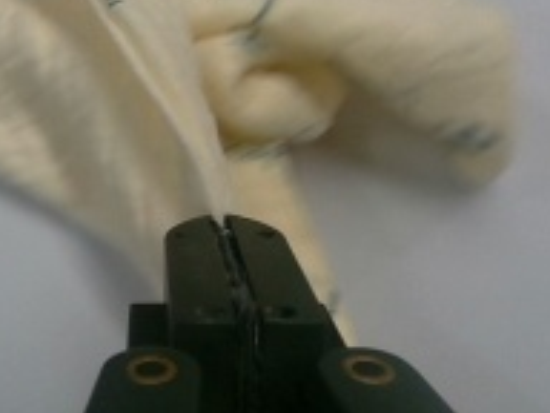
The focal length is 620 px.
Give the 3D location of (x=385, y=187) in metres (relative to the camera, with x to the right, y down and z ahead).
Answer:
(0.032, -0.005, 0.195)

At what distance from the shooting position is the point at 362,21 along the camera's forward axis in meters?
0.18

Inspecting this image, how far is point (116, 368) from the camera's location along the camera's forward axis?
2.76 inches

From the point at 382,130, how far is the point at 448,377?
3.06 inches

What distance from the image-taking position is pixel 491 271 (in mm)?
183

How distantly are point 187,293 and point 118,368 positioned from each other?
1.6cm

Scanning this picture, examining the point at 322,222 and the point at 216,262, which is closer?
the point at 216,262

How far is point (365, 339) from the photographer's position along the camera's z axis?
0.560 feet

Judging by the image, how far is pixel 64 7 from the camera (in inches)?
6.63

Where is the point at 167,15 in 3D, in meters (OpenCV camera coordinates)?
(-0.029, -0.051, 0.166)

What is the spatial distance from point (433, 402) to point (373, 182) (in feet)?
0.43

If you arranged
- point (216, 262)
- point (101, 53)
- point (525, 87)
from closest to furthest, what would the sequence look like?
point (216, 262), point (101, 53), point (525, 87)

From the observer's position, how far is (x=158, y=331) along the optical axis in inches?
3.27

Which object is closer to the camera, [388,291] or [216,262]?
[216,262]

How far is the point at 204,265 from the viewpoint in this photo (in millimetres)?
91

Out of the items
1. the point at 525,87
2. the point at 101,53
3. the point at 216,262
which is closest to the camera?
the point at 216,262

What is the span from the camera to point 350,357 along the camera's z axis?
76 mm

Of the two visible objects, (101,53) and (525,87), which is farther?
(525,87)

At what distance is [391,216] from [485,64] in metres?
0.05

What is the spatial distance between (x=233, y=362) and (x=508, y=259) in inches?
5.01

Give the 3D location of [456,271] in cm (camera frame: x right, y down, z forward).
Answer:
(4.9, 1.8, 18.3)

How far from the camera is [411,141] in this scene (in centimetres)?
20.3
